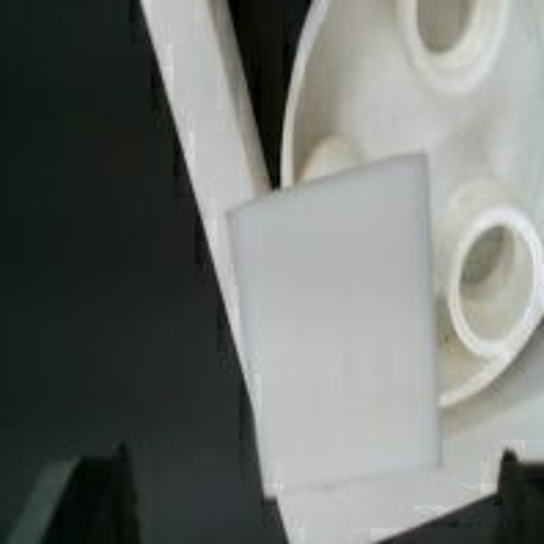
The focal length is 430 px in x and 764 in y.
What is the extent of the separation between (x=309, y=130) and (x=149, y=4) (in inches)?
2.42

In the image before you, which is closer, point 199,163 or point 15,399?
point 199,163

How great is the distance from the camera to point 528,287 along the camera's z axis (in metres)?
0.159

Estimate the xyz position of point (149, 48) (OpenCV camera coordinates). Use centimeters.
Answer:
(-4.8, -5.0, 17.3)

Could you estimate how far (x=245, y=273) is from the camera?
8.0 cm

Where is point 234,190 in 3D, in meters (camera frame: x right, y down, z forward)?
(-0.013, -0.016, 0.152)

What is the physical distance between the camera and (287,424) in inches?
3.36

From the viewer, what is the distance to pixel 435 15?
0.510ft

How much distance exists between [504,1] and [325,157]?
66 mm

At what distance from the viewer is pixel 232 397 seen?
208 millimetres

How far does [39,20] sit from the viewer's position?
0.570ft

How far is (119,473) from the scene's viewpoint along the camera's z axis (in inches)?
3.16

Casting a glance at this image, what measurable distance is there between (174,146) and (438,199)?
0.108 meters

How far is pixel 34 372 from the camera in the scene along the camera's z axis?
0.699 ft

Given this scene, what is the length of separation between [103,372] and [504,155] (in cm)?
18.3

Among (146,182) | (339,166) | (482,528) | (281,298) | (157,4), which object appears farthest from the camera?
(482,528)

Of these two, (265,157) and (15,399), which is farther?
(15,399)

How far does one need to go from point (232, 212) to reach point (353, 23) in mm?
99

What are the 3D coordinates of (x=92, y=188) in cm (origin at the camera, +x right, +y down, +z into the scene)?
(-7.7, -2.0, 18.9)

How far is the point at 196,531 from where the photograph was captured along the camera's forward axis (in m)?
0.229

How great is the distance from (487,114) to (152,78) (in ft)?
0.428

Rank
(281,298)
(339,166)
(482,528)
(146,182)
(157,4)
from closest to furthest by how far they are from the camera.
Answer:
(281,298) < (157,4) < (339,166) < (146,182) < (482,528)

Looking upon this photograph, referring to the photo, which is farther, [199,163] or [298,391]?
[199,163]
